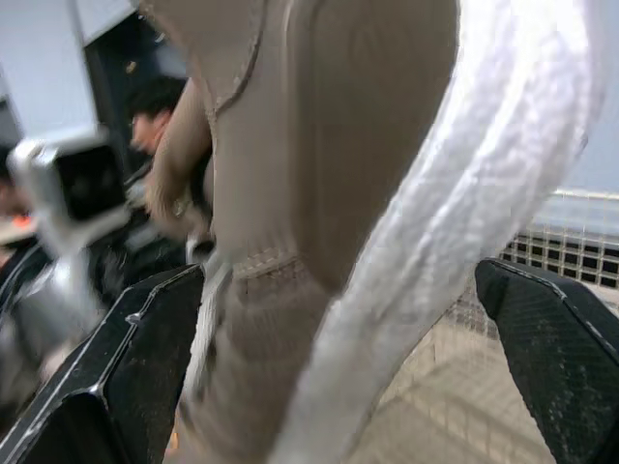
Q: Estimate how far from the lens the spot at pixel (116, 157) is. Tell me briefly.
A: Maybe 0.212 m.
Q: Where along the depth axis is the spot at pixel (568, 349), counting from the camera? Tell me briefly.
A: 0.067 m, roughly.
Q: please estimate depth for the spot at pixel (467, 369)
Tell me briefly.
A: Depth: 0.410 m.
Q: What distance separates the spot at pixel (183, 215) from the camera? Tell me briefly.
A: Roughly 0.138 m from the viewpoint.
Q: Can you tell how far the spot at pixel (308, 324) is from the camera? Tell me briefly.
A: About 0.092 m from the camera.
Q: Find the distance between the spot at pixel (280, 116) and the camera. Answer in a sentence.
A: It's roughly 0.076 m from the lens.
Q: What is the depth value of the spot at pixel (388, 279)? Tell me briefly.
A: Estimated at 0.088 m.
